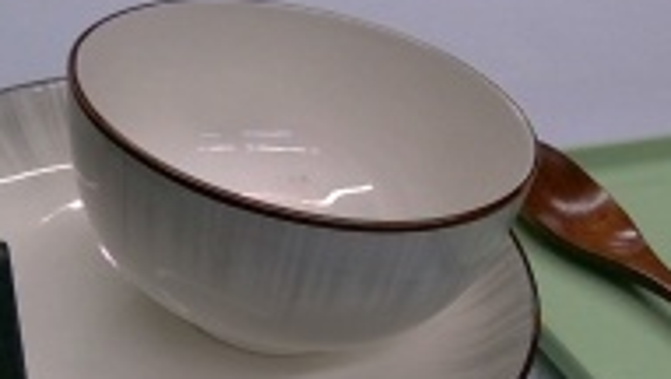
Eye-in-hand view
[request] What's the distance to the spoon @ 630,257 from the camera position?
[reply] About 10.3 inches
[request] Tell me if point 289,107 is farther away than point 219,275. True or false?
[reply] True
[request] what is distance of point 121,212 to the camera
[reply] About 6.3 inches
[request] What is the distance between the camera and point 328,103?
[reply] About 9.4 inches
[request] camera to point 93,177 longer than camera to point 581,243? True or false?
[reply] False
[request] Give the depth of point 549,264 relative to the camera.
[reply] About 10.6 inches
